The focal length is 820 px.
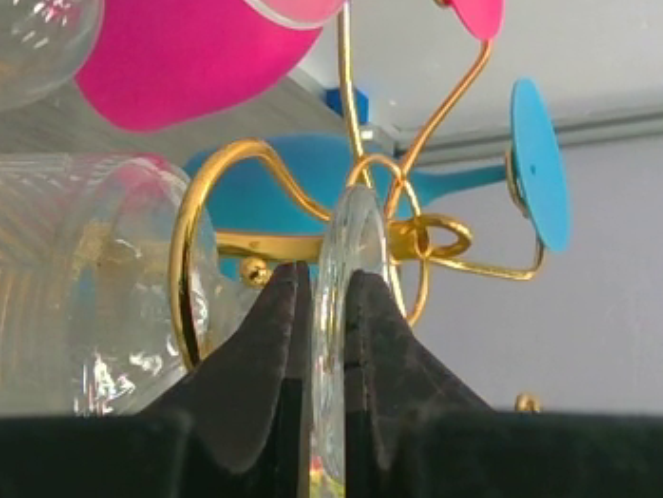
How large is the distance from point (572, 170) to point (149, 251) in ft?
2.882

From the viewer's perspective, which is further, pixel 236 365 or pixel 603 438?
pixel 236 365

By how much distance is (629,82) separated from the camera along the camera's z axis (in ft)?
2.826

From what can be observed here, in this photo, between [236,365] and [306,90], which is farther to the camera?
[306,90]

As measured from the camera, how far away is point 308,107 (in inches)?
33.77

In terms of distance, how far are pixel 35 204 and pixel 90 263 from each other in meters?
0.018

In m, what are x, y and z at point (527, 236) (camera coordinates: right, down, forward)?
(0.232, -0.016, 0.975)

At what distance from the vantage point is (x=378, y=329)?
11.0 cm

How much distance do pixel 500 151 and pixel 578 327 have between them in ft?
0.764

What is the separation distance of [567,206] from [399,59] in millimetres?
488

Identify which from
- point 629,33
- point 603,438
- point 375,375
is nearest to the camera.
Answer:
point 603,438

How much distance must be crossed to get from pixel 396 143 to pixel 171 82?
71.7cm

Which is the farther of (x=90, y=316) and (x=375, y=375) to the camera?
(x=90, y=316)

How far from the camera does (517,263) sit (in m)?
0.971

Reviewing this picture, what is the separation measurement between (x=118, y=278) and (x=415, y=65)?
74.0 centimetres

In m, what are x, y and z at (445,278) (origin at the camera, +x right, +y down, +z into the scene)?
(0.140, 0.034, 1.012)

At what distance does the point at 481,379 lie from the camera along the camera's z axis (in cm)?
95.9

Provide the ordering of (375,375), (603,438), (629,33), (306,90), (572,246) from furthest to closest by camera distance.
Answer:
(572,246) → (306,90) → (629,33) → (375,375) → (603,438)

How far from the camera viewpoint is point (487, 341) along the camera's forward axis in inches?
38.03

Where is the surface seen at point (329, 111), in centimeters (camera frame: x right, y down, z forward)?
(-0.2, -15.3, 89.7)

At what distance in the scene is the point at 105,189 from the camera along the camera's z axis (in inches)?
6.14

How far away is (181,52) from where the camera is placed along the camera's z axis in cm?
33.5

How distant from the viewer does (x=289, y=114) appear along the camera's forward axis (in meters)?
0.826
